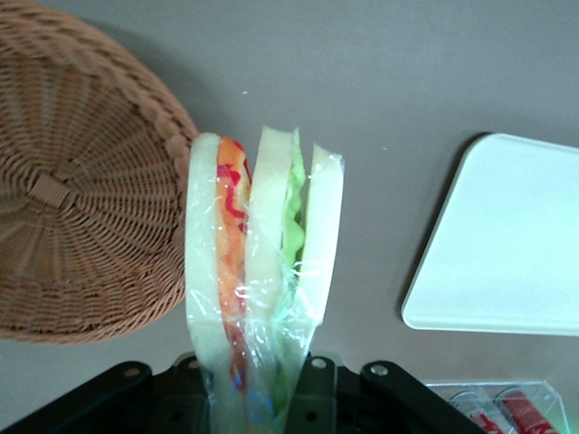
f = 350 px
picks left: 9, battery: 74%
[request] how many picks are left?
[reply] There are 9 picks left.
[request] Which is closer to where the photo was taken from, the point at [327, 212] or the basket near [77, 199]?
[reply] the point at [327, 212]
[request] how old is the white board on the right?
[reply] can't tell from a photo
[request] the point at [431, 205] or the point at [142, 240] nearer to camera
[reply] the point at [142, 240]
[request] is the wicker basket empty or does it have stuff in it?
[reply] looks empty
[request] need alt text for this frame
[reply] A wrapped sandwich held in a black gripper between a round wicker basket and a white board on a grey surface.
